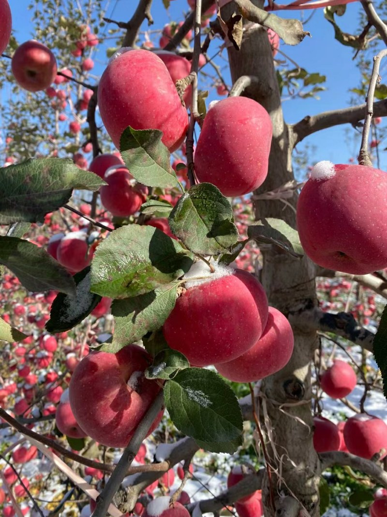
**Judging by the image, how wide do you think the tree trunk located at (283, 296) is? Use a full sentence.**
Side to side, the width of the tree trunk located at (283, 296) is about 6 centimetres.

**Judging by the image, how wide do you think the green leaf located at (137, 261) is? Use a full sentence.**
Side to side, the width of the green leaf located at (137, 261) is about 5 centimetres.

**Judging by the image, how wide do you think the ripe red apple located at (217, 315) is? Use a full sentence.**
Side to side, the width of the ripe red apple located at (217, 315) is about 8 centimetres.

**What is the depth value of the tree trunk located at (283, 296)? Use a full sentence.**
From the viewpoint of this photo, the tree trunk located at (283, 296) is 62 centimetres away.

**Would a 1 centimetre slot accommodate the tree branch located at (334, 325) widthwise? True or false?**
False.

